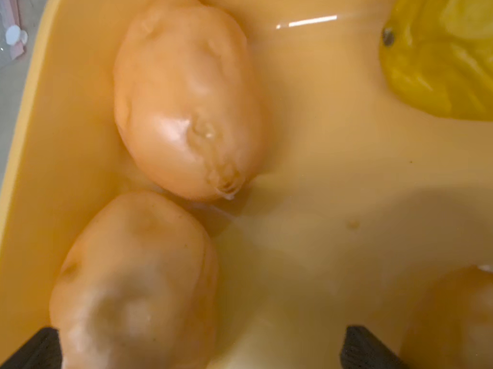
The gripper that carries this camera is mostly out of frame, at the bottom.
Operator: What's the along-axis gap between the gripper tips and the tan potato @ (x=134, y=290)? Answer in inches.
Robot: 0.9 in.
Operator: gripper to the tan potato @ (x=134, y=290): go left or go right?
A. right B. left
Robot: B
